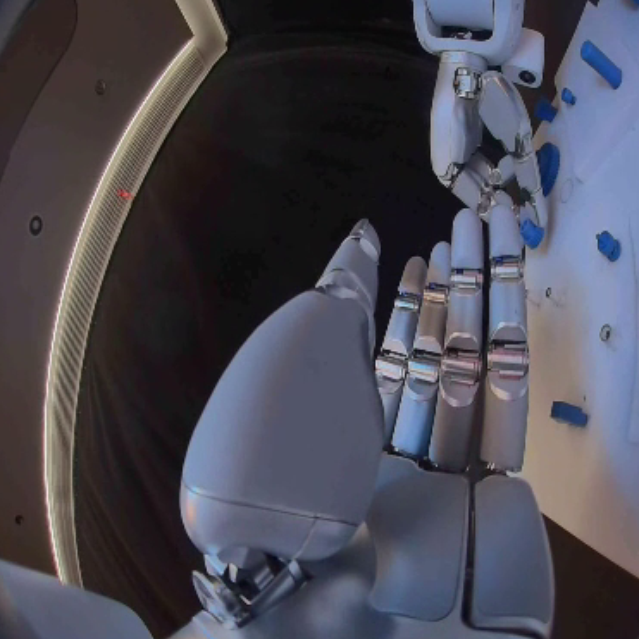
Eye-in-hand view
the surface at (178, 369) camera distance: 72.3 cm
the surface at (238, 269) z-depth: 73.2 cm
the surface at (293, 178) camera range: 74.8 cm
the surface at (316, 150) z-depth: 75.0 cm
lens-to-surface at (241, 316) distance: 70.0 cm
